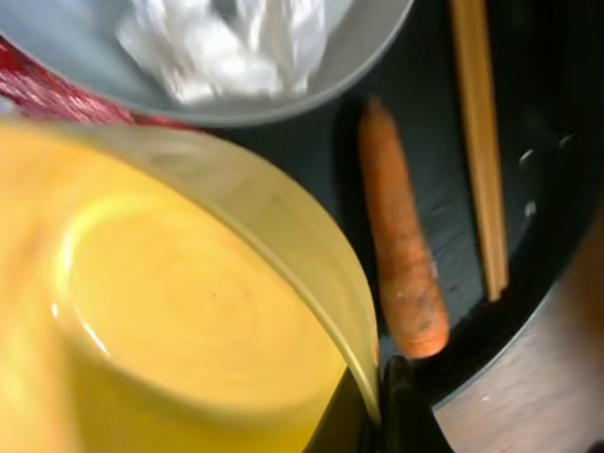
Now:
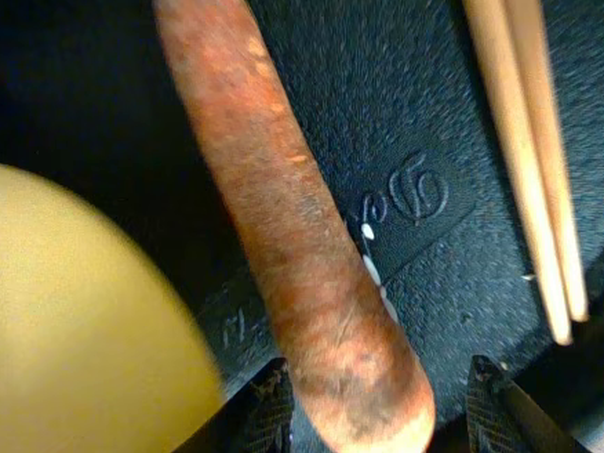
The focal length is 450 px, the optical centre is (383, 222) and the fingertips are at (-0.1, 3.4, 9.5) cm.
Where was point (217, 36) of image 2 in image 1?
[390, 141]
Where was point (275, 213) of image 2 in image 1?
[404, 218]
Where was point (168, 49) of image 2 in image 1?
[370, 143]
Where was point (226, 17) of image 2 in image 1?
[394, 134]
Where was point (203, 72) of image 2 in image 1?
[385, 155]
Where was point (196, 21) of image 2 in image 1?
[384, 134]
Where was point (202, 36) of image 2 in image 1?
[386, 140]
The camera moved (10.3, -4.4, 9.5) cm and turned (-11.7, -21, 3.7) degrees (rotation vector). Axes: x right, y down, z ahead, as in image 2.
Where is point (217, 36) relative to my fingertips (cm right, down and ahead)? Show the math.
In image 1: (390, 141)
Lens distortion: small
Corrected for the turn = (390, 141) rotated by (11.7, 21, -3.7) degrees = (561, 23)
Disparity in x = 561 - 217 = 344 px
Pixels from centre = 561 - 383 = 178 px
Depth = (focal length * move right - pixels from centre * move ahead) / disparity = (450 * 10.3 - 178 * 9.5) / 344 = (4635 - 1691) / 344 = 2944 / 344 = 8.6 cm
Right of the camera = (x - centre x) * depth / focal length = (217 - 383) * 8.6 / 450 = -3.2 cm
Down from the camera = (y - centre y) * depth / focal length = (36 - 222) * 8.6 / 450 = -3.6 cm
Offset = (right, down, depth) - fingertips = (-3.2, -3.6, 8.6) - (-0.1, 3.4, 9.5) = (-3.1, -7.0, -0.9) cm
If I closed now, would that point be between the fingertips? no
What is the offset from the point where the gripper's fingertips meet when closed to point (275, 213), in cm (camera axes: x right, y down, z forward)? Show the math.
In image 1: (404, 218)
Lens distortion: small
Corrected for the turn = (404, 218) rotated by (11.7, 21, -3.7) degrees = (580, 112)
Disparity in x = 580 - 275 = 305 px
Pixels from centre = 580 - 383 = 197 px
Depth = (focal length * move right - pixels from centre * move ahead) / disparity = (450 * 10.3 - 197 * 9.5) / 305 = (4635 - 1871.5) / 305 = 2763.5 / 305 = 9.1 cm
Right of the camera = (x - centre x) * depth / focal length = (275 - 383) * 9.1 / 450 = -2.2 cm
Down from the camera = (y - centre y) * depth / focal length = (213 - 222) * 9.1 / 450 = -0.2 cm
Offset = (right, down, depth) - fingertips = (-2.2, -0.2, 9.1) - (-0.1, 3.4, 9.5) = (-2.1, -3.6, -0.4) cm
If I closed now, would that point be between the fingertips? no
